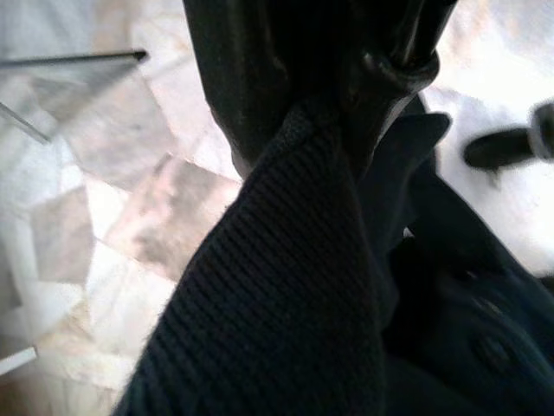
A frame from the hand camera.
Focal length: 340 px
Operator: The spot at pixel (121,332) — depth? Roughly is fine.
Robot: Close to 94 cm.
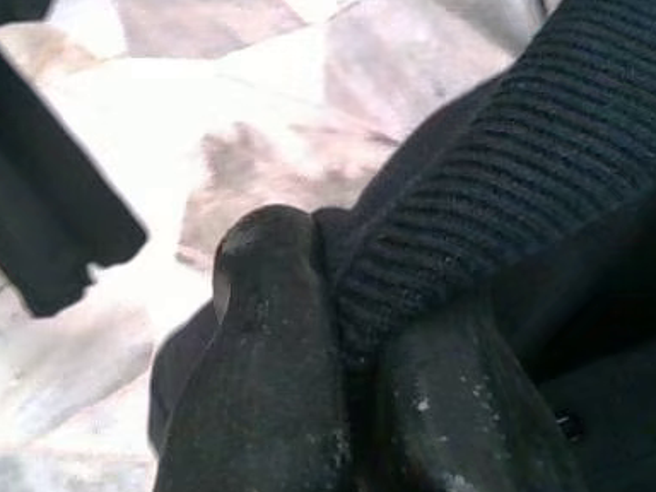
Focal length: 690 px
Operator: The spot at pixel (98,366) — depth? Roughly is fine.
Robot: Close to 79 cm.
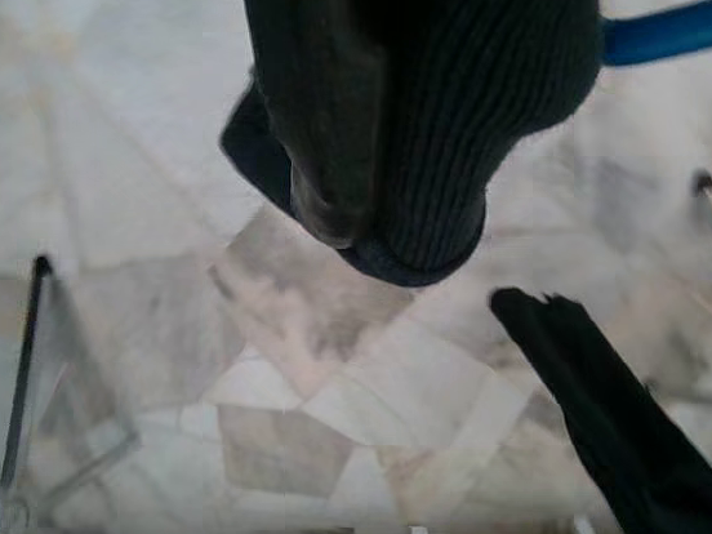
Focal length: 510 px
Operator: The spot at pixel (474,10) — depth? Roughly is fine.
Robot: Close to 6 cm.
